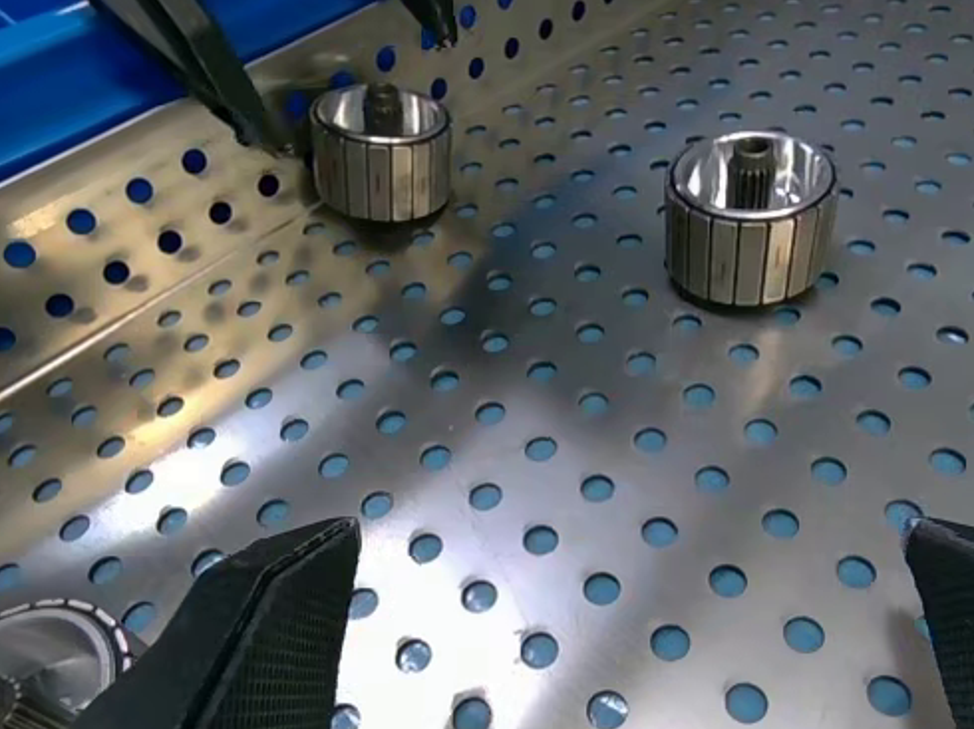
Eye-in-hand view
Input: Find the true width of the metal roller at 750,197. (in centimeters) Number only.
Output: 3.4
